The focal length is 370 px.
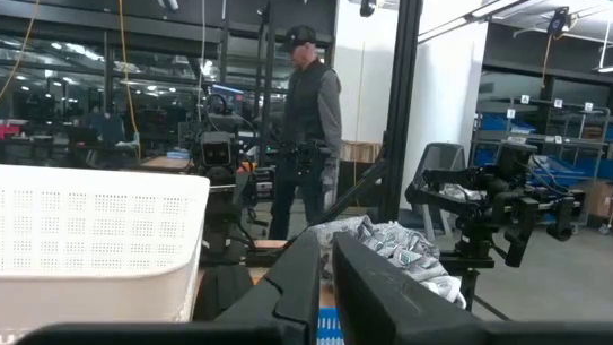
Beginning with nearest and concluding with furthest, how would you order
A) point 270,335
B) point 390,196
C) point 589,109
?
point 270,335, point 390,196, point 589,109

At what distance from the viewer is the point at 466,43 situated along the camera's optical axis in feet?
13.679

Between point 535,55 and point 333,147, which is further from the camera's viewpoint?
point 535,55

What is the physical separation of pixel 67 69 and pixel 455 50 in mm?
4637

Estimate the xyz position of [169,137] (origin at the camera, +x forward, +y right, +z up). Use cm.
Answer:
(476.4, -179.8, 45.8)

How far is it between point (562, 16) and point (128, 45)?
17.932 feet

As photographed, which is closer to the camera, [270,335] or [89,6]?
[270,335]

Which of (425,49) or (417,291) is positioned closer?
(417,291)

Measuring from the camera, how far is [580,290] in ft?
9.994

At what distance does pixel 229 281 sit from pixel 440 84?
14.709 feet

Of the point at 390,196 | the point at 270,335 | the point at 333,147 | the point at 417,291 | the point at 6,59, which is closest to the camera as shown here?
the point at 270,335

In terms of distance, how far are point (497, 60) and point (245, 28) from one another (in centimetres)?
350.8

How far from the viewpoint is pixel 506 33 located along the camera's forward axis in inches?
203.42

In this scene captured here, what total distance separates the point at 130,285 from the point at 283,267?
91 mm

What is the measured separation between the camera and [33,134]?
4169mm

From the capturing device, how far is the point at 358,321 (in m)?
0.077

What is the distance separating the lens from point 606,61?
5.200 metres

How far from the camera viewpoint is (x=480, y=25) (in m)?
4.167

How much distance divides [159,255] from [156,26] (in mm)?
4988

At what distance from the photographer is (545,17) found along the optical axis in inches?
197.41

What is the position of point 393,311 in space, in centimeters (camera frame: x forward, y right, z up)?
(6.1, 1.5, -2.3)

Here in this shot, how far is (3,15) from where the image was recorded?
13.823 ft

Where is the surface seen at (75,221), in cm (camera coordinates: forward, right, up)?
(40.0, -26.1, -5.5)
